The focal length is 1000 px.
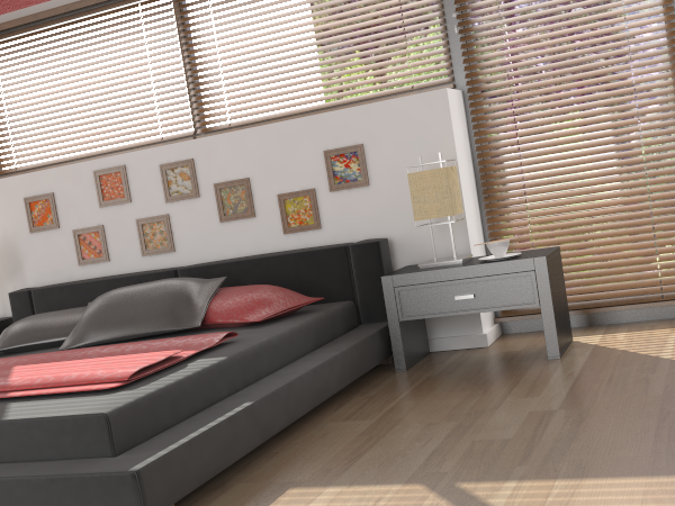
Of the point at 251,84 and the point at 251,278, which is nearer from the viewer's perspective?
the point at 251,278

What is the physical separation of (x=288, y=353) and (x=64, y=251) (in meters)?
2.07

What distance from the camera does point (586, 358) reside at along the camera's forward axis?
4.05 metres

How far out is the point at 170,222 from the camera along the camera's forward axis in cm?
516

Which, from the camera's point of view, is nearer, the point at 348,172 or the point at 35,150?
the point at 348,172

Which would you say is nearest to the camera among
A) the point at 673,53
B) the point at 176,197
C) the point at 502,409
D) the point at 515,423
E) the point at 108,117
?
the point at 515,423

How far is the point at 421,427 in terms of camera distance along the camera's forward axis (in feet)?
10.8

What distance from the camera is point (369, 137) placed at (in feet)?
15.6

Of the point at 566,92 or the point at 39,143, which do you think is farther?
the point at 39,143

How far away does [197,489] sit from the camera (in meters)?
2.93

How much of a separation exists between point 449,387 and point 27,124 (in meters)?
3.17

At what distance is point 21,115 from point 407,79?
2.37 metres

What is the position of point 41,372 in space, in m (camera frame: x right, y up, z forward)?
(-1.02, -0.41, 3.36)

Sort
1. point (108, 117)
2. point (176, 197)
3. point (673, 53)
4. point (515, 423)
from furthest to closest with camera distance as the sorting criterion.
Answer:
point (108, 117) > point (176, 197) > point (673, 53) > point (515, 423)

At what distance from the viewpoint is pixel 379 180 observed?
4757 mm

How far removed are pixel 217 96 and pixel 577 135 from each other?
1885 millimetres

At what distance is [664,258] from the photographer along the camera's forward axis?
4635mm

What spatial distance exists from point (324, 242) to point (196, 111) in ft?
3.61

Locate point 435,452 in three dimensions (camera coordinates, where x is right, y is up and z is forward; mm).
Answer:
(290, -591, 2967)

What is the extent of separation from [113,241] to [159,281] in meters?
0.92

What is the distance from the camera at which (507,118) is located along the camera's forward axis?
4815 mm

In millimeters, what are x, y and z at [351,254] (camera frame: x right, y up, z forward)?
(63, -8, 4645)

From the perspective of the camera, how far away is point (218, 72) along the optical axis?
529 cm
